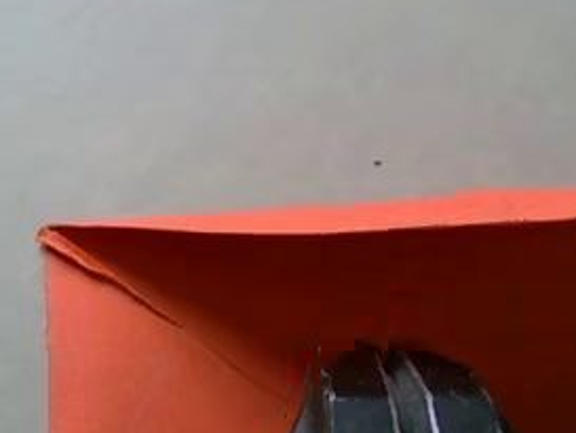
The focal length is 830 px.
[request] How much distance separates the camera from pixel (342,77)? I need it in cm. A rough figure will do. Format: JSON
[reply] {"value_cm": 15}
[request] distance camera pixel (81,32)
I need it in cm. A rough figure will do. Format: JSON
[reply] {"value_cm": 14}
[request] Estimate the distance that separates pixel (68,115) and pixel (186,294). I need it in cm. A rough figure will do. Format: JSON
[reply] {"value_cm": 4}
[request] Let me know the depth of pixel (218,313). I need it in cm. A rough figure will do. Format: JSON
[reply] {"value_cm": 10}
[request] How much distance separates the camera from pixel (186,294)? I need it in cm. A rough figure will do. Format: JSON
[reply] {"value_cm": 10}
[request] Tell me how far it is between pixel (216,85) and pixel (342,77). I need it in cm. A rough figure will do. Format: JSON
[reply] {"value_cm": 2}
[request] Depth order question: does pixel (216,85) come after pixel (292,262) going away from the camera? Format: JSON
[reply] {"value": true}
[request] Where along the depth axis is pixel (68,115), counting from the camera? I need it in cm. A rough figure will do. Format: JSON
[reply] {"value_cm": 13}
